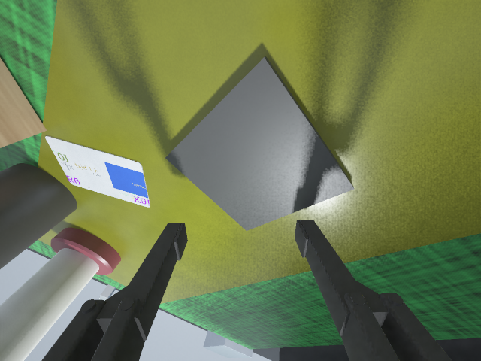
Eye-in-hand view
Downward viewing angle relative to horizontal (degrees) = 50
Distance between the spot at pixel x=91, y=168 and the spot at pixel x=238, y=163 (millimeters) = 139
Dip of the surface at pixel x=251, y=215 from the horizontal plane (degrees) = 0
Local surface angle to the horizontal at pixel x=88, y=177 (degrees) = 0
